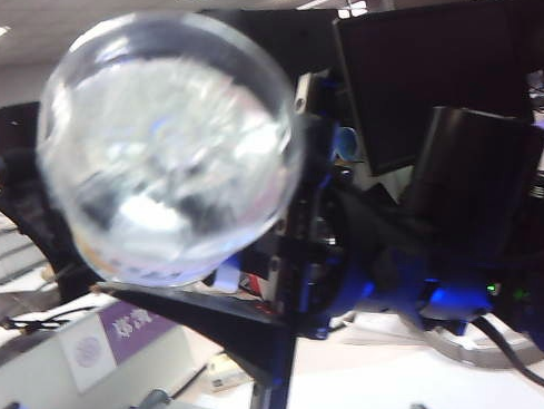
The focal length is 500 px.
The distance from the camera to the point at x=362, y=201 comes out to 24.9 cm.
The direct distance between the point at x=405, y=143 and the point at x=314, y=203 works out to 107.0 cm.
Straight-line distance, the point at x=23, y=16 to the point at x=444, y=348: 623.2 cm.
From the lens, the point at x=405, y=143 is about 125.2 cm away.
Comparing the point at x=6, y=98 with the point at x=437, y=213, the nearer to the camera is the point at x=437, y=213.
